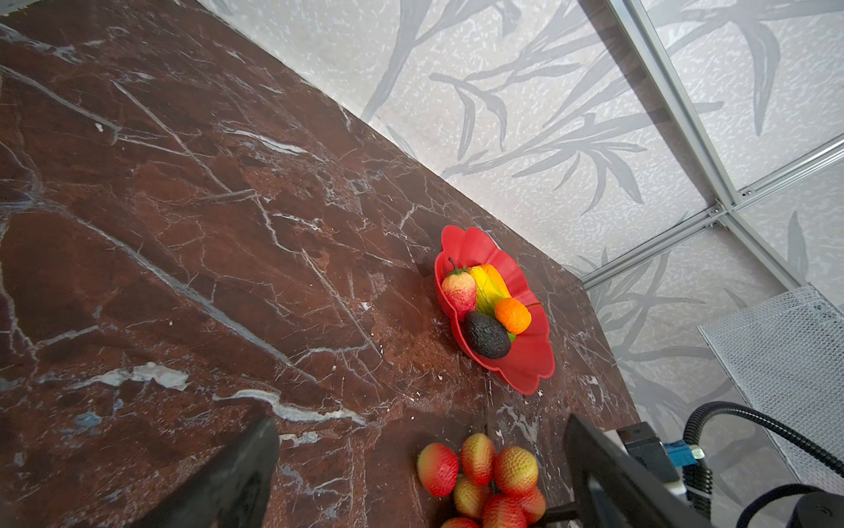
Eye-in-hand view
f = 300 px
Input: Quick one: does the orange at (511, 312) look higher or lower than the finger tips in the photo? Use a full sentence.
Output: In the photo, the orange at (511, 312) appears higher than the finger tips.
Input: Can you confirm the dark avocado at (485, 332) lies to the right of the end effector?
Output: yes
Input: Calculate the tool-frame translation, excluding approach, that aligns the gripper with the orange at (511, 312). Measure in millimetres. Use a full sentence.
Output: The alignment correction needed for the orange at (511, 312) in the gripper frame is 142mm to the right and 175mm down.
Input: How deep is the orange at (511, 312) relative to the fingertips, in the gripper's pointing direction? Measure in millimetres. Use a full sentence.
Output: The forward distance from the fingertips along the gripper's pointing direction to the orange at (511, 312) is 305mm.
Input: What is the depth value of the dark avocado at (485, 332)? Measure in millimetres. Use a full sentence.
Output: In camera coordinates, the dark avocado at (485, 332) has a depth of 394mm.
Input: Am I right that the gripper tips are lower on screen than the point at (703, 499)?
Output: No.
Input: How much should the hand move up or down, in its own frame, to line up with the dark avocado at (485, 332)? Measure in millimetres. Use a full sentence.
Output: The up/down move of the end effector in its own frame that lines it up with the dark avocado at (485, 332) is 166mm down.
